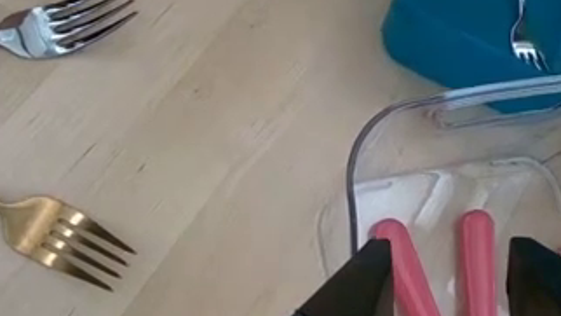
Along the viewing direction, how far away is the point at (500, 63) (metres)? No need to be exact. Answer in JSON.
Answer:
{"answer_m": 0.27}
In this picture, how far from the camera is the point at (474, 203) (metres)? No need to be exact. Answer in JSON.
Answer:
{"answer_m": 0.30}
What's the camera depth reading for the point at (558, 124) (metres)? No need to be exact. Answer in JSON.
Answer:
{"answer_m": 0.32}
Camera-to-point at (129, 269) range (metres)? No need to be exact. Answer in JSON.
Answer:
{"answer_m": 0.28}
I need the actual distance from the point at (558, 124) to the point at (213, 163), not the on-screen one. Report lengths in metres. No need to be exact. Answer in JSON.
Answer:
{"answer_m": 0.20}
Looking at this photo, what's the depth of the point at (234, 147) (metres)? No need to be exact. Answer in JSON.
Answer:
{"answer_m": 0.30}
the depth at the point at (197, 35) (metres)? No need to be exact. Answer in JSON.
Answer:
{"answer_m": 0.31}
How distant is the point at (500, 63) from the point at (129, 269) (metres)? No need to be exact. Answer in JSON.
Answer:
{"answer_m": 0.20}
